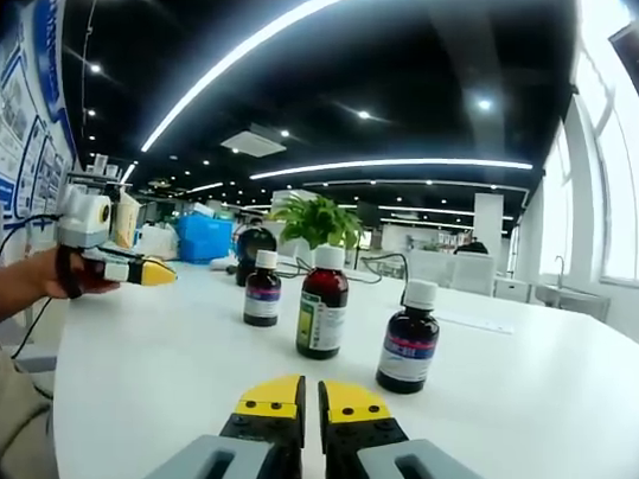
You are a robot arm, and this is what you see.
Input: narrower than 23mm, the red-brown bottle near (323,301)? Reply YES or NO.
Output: NO.
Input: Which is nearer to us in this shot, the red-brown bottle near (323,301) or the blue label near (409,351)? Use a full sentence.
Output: Looking at the red-brown bottle near (323,301) and the blue label near (409,351), what sits nearer the lens is the blue label.
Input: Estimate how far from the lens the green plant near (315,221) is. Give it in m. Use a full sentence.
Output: The distance between the lens and the green plant near (315,221) is 0.970m.
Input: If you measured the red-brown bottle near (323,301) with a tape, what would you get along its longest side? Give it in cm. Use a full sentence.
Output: The true length of the red-brown bottle near (323,301), not its pixel size, is 11.5cm.
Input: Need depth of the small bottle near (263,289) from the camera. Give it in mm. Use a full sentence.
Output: The small bottle near (263,289) appears at a camera distance of 312mm.
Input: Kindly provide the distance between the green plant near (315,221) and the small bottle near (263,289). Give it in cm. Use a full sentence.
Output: The Euclidean distance from the green plant near (315,221) to the small bottle near (263,289) measures 68.6cm.
